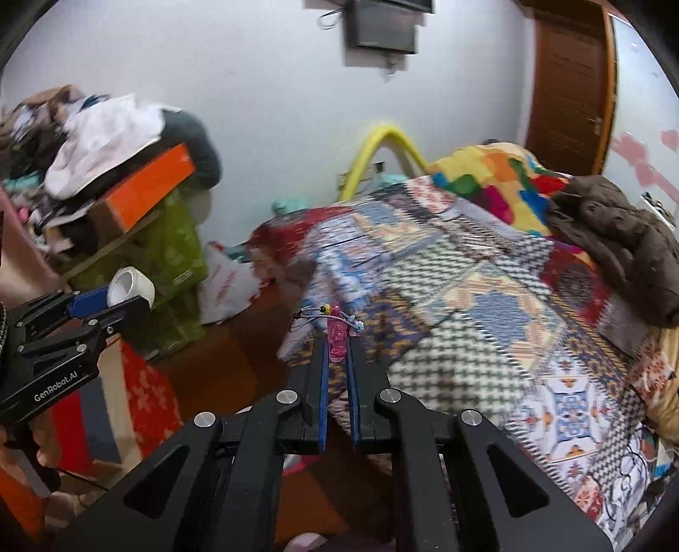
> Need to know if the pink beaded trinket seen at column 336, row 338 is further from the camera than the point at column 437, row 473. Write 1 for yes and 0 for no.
1
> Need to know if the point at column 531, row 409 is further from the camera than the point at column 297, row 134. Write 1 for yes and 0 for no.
0
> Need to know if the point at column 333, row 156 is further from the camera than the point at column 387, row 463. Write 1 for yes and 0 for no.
1
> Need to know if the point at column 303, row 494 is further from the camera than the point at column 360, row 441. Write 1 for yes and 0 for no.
1
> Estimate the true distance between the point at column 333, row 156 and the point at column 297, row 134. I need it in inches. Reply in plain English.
The point at column 333, row 156 and the point at column 297, row 134 sit about 9.2 inches from each other.
